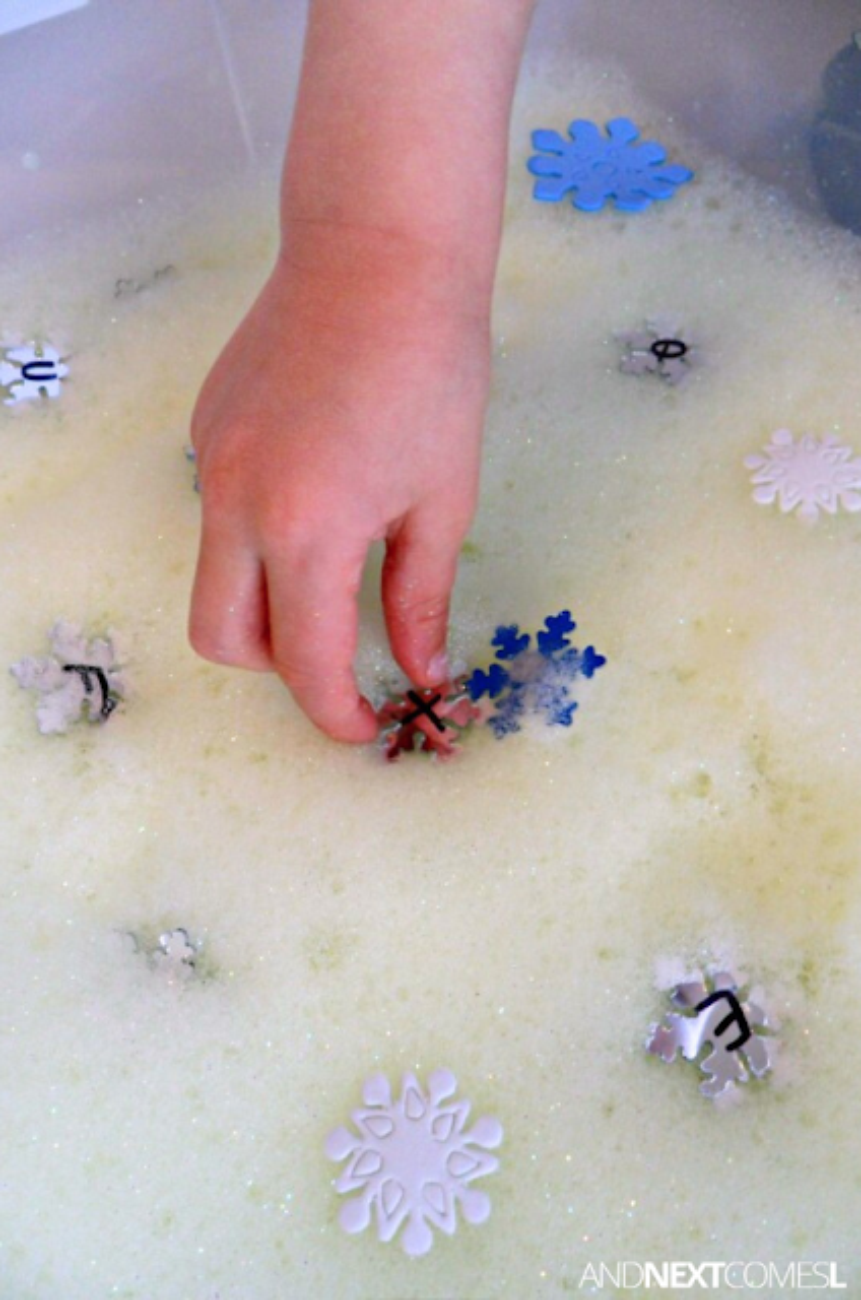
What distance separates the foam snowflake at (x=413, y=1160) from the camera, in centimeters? 45.0 cm
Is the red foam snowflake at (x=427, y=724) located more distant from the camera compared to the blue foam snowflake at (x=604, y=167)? no
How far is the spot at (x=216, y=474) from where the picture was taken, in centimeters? 42.2 cm
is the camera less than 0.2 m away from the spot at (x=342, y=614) no
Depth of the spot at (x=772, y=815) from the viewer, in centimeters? 48.7 cm
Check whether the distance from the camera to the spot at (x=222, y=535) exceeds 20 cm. yes
